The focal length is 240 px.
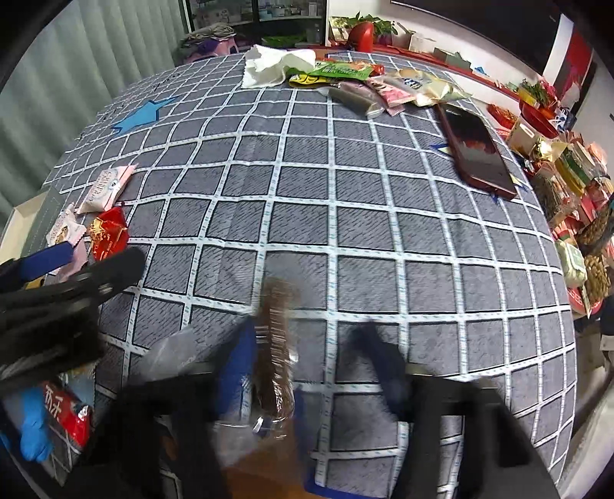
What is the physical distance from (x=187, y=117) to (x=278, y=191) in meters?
0.184

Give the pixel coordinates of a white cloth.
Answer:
(276, 61)

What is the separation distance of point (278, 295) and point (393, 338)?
0.221 feet

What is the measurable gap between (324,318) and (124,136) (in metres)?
0.339

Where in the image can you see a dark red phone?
(476,146)

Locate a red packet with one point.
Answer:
(65, 415)

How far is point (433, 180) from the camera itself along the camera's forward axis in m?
0.171

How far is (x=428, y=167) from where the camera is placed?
17.8 cm

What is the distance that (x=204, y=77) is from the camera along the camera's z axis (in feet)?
0.937

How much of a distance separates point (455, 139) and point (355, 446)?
0.280 m

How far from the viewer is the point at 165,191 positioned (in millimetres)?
165

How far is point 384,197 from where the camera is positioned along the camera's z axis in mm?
162

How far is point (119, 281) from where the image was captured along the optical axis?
0.268 ft

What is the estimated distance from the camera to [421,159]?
18.2 centimetres

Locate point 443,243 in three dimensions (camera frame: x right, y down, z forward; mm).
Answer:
(94, -13, 146)

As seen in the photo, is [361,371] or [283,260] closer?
[361,371]

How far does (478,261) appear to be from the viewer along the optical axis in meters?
0.139

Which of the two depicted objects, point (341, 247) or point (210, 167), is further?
point (210, 167)

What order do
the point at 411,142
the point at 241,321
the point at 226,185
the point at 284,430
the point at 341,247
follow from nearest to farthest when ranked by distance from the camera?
the point at 284,430
the point at 241,321
the point at 341,247
the point at 226,185
the point at 411,142

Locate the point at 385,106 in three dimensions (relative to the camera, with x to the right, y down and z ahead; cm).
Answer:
(8.5, -17.3, 21.2)
